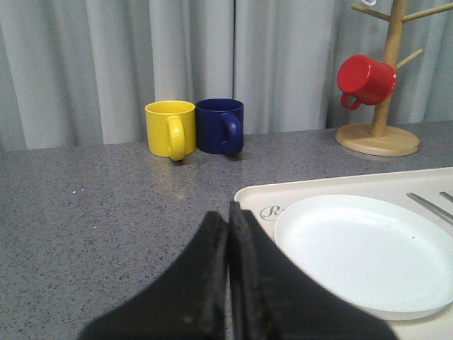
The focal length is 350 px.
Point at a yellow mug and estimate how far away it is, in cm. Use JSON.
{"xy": [170, 118], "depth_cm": 57.8}
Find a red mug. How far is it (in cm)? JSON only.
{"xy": [367, 79], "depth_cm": 55.2}
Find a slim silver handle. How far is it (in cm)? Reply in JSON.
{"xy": [433, 208], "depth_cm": 45.3}
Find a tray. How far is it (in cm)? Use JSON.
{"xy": [266, 201], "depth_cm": 47.4}
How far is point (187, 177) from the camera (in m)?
0.545
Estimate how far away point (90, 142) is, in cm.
69.8
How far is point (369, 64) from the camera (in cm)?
55.4
